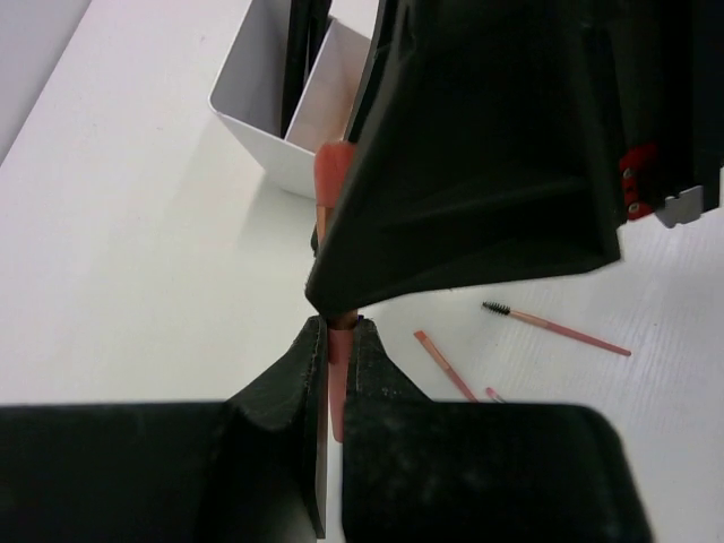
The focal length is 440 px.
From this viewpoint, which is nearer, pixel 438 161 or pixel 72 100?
pixel 438 161

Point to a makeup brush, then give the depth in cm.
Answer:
(330, 181), 12.5 cm

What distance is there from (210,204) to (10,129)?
230mm

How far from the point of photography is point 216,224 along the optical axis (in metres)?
0.401

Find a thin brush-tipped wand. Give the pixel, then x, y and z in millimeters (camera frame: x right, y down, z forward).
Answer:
(554,326), at (149, 43, 348)

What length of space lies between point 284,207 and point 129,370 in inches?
7.74

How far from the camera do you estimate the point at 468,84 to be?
0.087 m

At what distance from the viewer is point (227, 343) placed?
379 mm

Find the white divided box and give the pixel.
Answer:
[255,127]

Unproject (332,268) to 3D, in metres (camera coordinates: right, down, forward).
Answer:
(-0.009, -0.001, 0.120)

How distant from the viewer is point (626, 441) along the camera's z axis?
330 mm

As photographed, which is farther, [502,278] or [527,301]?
[527,301]

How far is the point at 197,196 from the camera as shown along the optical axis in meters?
0.409

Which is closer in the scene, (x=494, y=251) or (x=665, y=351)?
(x=494, y=251)

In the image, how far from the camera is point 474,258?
116 millimetres

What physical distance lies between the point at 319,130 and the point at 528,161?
0.856 feet

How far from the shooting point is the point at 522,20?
0.077 m

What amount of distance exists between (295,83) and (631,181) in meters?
0.276

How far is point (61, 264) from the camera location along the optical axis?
411 millimetres

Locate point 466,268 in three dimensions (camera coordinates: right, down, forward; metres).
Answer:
(0.026, -0.001, 0.116)
